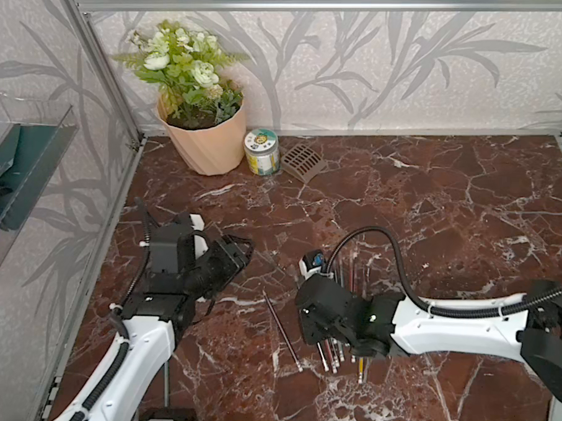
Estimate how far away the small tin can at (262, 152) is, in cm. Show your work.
Edge pixels: (260, 127), (264, 176)
Real span ≈ 11.9 cm
Span in the image = √((264 - 260)² + (176 - 127)²) = 49 px
Focal length ≈ 460 px
Depth = focal length · real span / span in the image = 460 · 11.9 / 49 = 111.7 cm
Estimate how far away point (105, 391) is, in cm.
47.2
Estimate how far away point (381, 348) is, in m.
0.610
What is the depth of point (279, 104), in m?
1.209
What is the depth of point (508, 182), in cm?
113.1
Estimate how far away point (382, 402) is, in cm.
81.0
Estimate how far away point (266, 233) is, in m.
1.036
